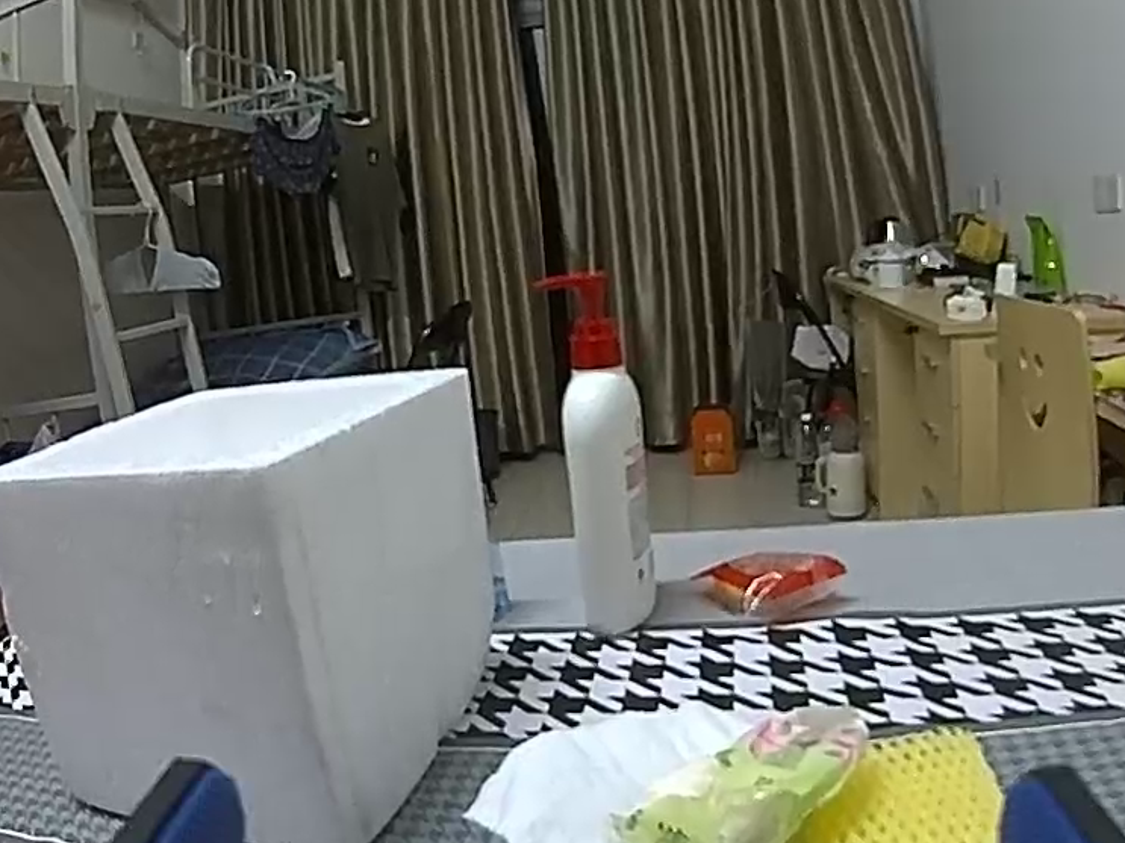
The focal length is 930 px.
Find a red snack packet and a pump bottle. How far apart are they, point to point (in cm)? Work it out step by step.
Red snack packet: at (769, 581), depth: about 52.6 cm
Pump bottle: at (609, 503), depth: about 50.4 cm
Gap in the image plane: about 10.2 cm
Depth gap = 52.6 - 50.4 = 2.2 cm
Straight-line distance = sqrt(gap in the image plane^2 + depth gap^2) = sqrt(10.2^2 + 2.2^2) = 10.4 cm
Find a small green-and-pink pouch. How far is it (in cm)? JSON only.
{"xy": [739, 783], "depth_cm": 28.1}
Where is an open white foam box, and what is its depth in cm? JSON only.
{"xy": [247, 594], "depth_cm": 30.6}
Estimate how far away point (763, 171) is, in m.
3.76
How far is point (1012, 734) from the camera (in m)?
0.38
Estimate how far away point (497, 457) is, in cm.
405.6
